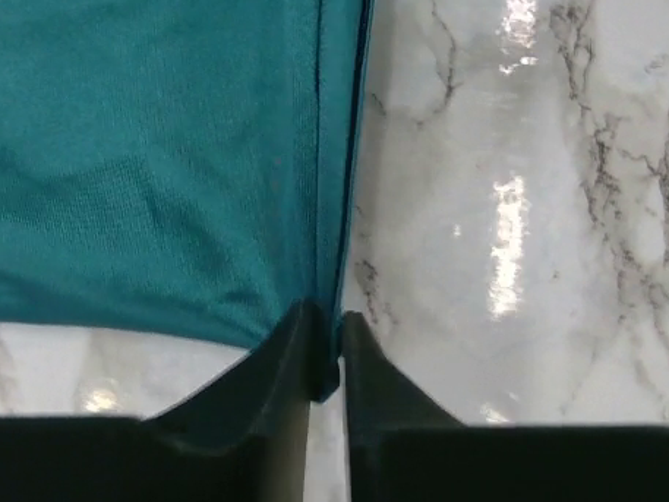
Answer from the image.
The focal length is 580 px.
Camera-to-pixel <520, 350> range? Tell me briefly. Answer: 7.2 in or so.
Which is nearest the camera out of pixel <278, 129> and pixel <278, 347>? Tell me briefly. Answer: Pixel <278, 347> sits closer.
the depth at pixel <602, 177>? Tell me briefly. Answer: Somewhere near 6.8 in.
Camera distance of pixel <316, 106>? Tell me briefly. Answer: Close to 6.3 in.
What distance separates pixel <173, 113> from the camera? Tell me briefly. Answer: The camera is 6.6 in from pixel <173, 113>.
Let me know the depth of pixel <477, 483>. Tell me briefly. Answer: That's 1.2 in.
